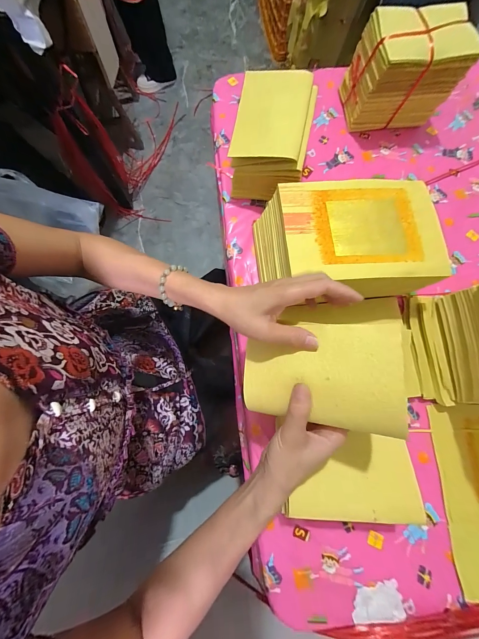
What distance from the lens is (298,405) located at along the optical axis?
0.277m

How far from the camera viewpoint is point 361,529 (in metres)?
0.413

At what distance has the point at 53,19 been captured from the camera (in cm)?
81.1

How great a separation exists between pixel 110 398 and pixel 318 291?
0.272m

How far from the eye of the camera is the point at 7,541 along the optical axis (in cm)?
17.8

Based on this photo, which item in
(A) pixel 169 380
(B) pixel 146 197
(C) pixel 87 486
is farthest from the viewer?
(B) pixel 146 197

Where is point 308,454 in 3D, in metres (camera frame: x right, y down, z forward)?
(0.071, 0.138, 0.288)

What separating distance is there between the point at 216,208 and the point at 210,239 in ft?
0.590

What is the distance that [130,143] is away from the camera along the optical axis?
1317mm

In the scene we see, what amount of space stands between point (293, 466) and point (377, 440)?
0.508ft

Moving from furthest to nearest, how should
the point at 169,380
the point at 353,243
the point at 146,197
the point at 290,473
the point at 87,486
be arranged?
1. the point at 146,197
2. the point at 169,380
3. the point at 353,243
4. the point at 290,473
5. the point at 87,486

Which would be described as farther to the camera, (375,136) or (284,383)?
(375,136)

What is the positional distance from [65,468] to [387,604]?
45.8 centimetres

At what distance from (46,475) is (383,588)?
1.504 ft

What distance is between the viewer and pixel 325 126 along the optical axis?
1.775 ft

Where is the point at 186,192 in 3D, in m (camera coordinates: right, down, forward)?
(-0.282, -0.674, 1.334)

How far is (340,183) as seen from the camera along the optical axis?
391 millimetres

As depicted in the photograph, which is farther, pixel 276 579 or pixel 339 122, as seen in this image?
pixel 339 122

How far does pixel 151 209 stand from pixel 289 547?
1374 millimetres

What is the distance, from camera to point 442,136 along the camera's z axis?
54.8 centimetres

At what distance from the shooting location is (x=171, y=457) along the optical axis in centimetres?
48.1

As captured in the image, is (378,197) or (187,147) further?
(187,147)

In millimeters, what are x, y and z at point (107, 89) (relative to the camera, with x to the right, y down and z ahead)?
(-626, -1097, 1159)
